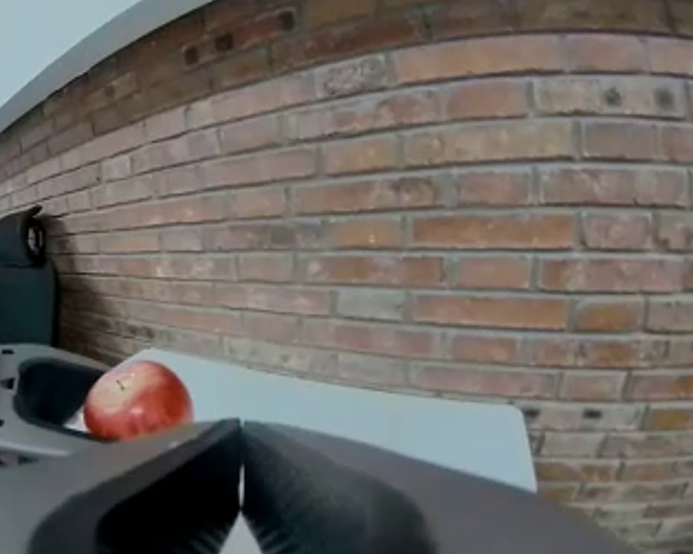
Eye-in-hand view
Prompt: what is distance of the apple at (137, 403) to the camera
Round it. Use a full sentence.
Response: The apple at (137, 403) appears at a camera distance of 18 cm.

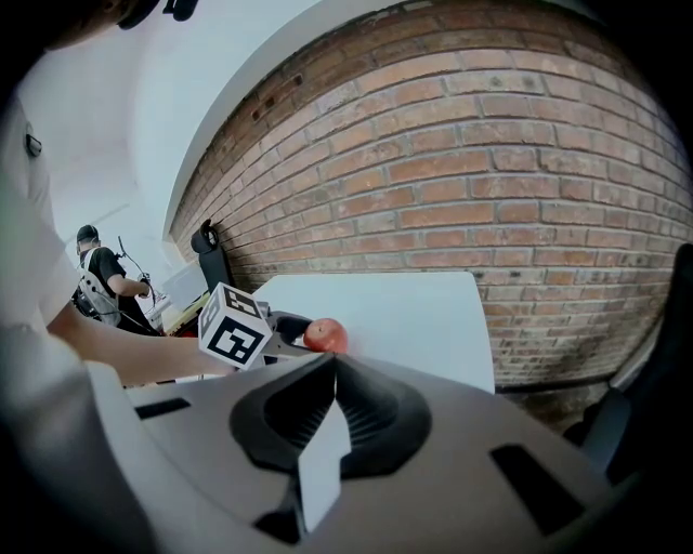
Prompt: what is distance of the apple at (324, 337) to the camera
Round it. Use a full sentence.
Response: The apple at (324, 337) appears at a camera distance of 26 cm.

